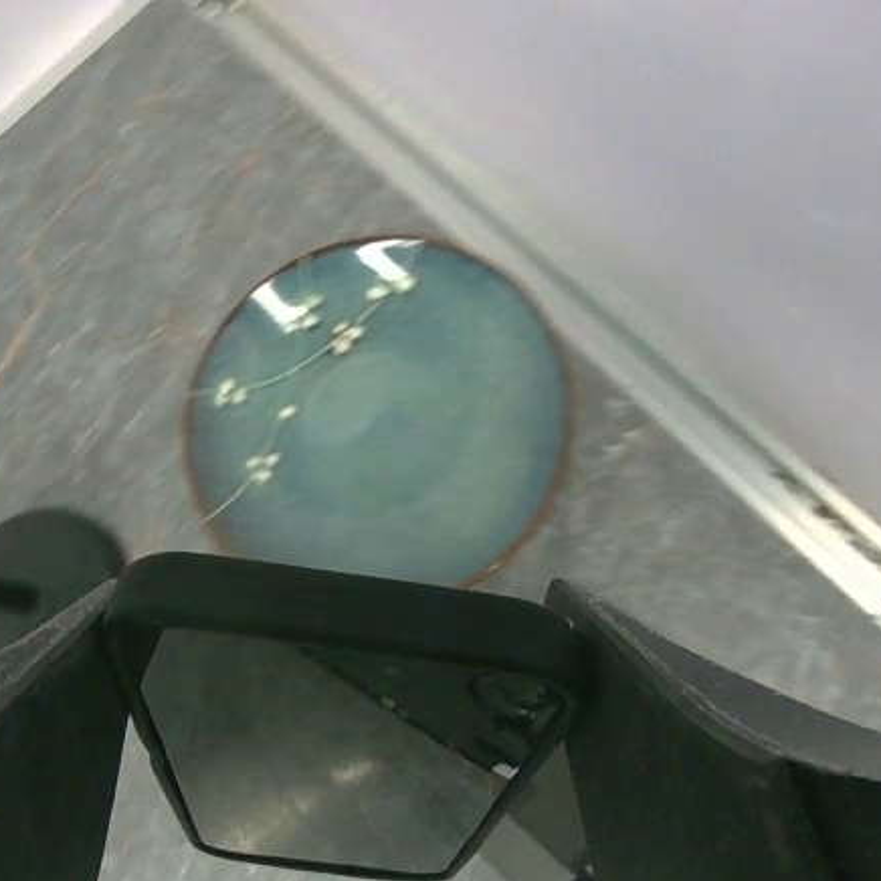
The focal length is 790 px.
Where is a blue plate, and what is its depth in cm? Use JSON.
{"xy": [380, 409], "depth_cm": 44.2}
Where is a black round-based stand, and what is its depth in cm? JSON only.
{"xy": [57, 550], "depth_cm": 45.7}
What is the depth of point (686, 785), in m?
0.09
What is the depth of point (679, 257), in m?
0.39
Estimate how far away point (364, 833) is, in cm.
18.8
